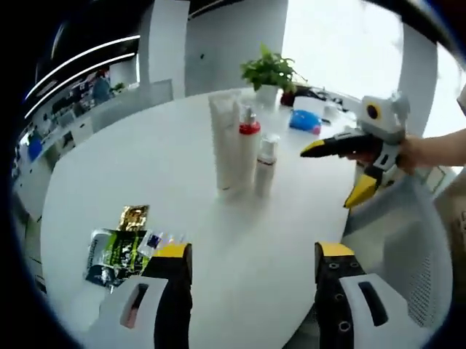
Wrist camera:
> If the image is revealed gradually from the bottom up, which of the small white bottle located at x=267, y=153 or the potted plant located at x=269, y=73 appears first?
the small white bottle
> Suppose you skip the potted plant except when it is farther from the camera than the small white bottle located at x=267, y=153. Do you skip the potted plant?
no
